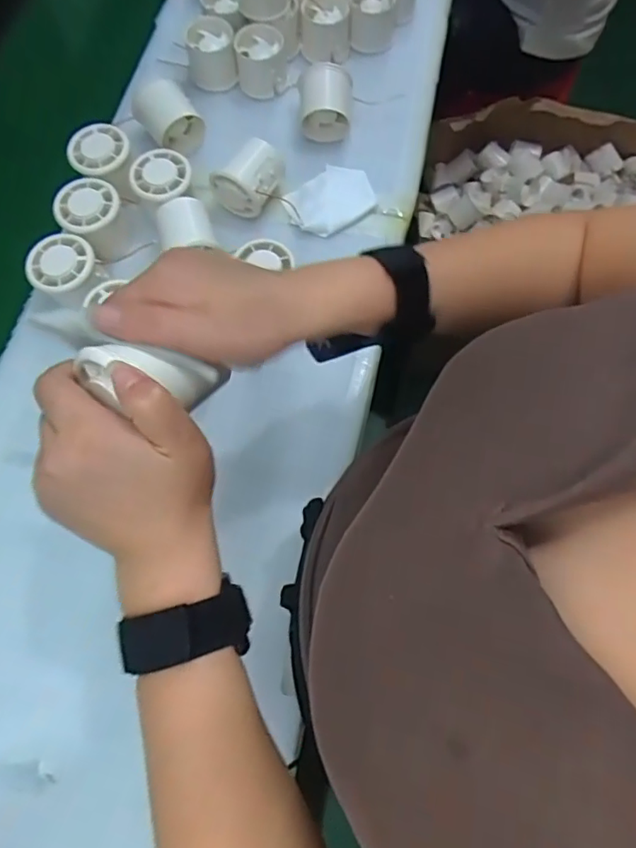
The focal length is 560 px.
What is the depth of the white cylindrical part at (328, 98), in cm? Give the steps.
Opposite edges: (325, 62), (325, 143)
Actual span ≈ 8.3 cm
Span in pixels = 143 - 62 = 81 px
Distance from the camera = focal length · actual span / span in pixels = 560 · 8.3 / 81 = 57.4 cm
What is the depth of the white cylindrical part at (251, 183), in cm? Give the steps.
Opposite edges: (220, 205), (277, 153)
Actual span ≈ 7.5 cm
Span in pixels = √((277 - 220)² + (205 - 153)²) = 77 px
Distance from the camera = focal length · actual span / span in pixels = 560 · 7.5 / 77 = 54.5 cm
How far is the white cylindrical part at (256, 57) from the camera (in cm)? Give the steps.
Opposite edges: (256, 22), (266, 100)
Actual span ≈ 8.3 cm
Span in pixels = √((266 - 256)² + (100 - 22)²) = 79 px
Distance from the camera = focal length · actual span / span in pixels = 560 · 8.3 / 79 = 58.8 cm
